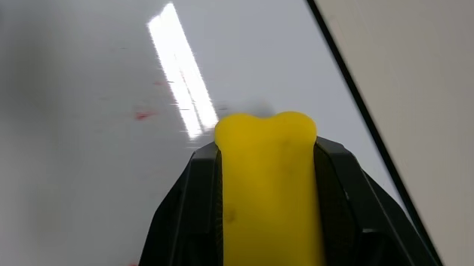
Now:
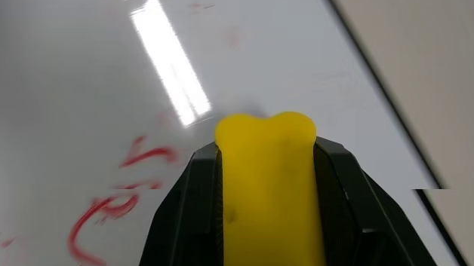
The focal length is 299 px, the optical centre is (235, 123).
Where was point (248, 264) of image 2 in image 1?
moved
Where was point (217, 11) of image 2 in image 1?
[248, 95]
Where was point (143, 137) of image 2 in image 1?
hidden
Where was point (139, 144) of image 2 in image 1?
hidden
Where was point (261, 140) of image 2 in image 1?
moved
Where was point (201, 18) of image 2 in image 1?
[230, 103]
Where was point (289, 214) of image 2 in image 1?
moved
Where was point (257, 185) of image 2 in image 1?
moved
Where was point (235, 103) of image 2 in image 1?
hidden
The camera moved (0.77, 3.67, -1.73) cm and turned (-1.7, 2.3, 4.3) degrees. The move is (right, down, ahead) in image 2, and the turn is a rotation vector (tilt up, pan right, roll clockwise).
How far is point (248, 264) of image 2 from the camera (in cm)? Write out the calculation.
In image 1: it moved, so can't triangulate
Estimated depth ≈ 7.4 cm
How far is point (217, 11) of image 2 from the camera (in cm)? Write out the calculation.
In image 1: (248, 95)
Lens distortion: small
With the camera's turn undone = (248, 95) rotated by (1.7, -2.3, -4.3) degrees = (234, 86)
Parallax in y = 86 - 11 = 75 px
Pixels from centre = 86 - 123 = -37 px
Depth = (focal length · move down - pixels from centre · move ahead) / parallax = (299 · 3.67 - (-37) · (-1.73)) / 75 = (1097.33 - 64.01) / 75 = 1033.32 / 75 = 13.8 cm
